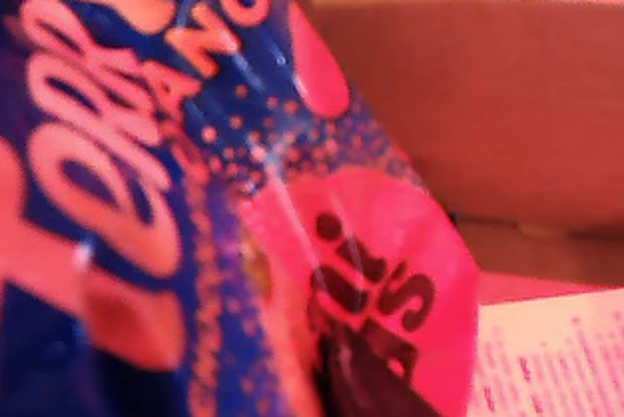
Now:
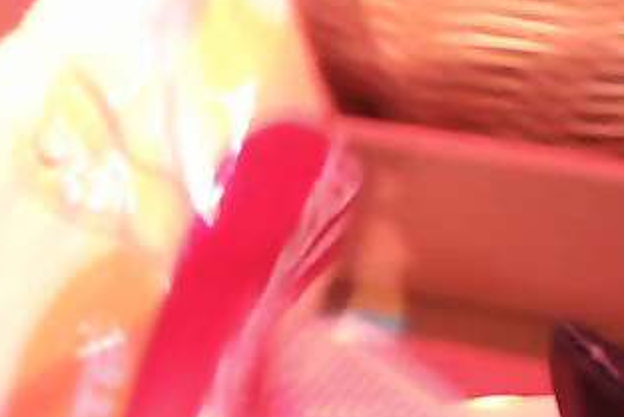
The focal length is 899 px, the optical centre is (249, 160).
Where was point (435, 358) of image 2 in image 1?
hidden
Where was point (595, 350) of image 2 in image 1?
on the gripper
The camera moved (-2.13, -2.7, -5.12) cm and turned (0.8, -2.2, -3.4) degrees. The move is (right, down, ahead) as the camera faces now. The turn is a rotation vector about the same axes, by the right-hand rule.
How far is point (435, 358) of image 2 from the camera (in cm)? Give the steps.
Same point in image 1: hidden, so can't triangulate
Estimated depth: about 23.2 cm
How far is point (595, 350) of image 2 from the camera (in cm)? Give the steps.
Same point in image 1: it moves with the camera, so can't triangulate
Estimated depth: about 11.9 cm
